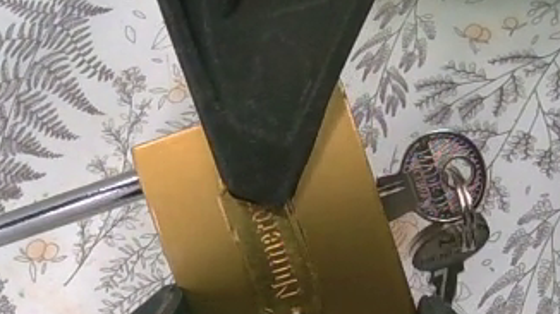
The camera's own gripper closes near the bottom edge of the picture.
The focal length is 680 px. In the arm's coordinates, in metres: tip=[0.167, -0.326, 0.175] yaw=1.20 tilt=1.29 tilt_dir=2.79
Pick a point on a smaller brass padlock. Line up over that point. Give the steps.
Smaller brass padlock: at (296, 287)
Where the gripper would land: (305, 307)
Gap right in the picture ≈ -0.001 m
Gap up in the picture ≈ 0.001 m
Picture right, in the arm's axes = (cos(yaw), sin(yaw)) = (cos(1.20), sin(1.20)) = (0.362, 0.932)
Picture up, in the arm's axes = (-sin(yaw), cos(yaw)) = (-0.932, 0.362)
Move = gap right * picture right + gap up * picture up = -0.001 * (0.362, 0.932) + 0.001 * (-0.932, 0.362) = (-0.001, -0.001) m
Goal = tip + move = (0.167, -0.326) + (-0.001, -0.001) = (0.166, -0.327) m
Length of the move = sqrt((-0.001)^2 + (-0.001)^2) = 0.001 m
Lined up already (within 0.02 m)? 0.001 < 0.02, so yes
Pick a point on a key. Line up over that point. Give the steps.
Key: at (418, 189)
Where the gripper would land: (305, 307)
Gap right in the picture ≈ 0.025 m
Gap up in the picture ≈ 0.019 m
Picture right, in the arm's axes = (cos(yaw), sin(yaw)) = (cos(1.20), sin(1.20)) = (0.362, 0.932)
Picture up, in the arm's axes = (-sin(yaw), cos(yaw)) = (-0.932, 0.362)
Move = gap right * picture right + gap up * picture up = 0.025 * (0.362, 0.932) + 0.019 * (-0.932, 0.362) = (-0.009, 0.030) m
Goal = tip + move = (0.167, -0.326) + (-0.009, 0.030) = (0.158, -0.296) m
Length of the move = sqrt((-0.009)^2 + 0.030^2) = 0.031 m
Lined up already (within 0.02 m)? 0.031 >= 0.02, so no
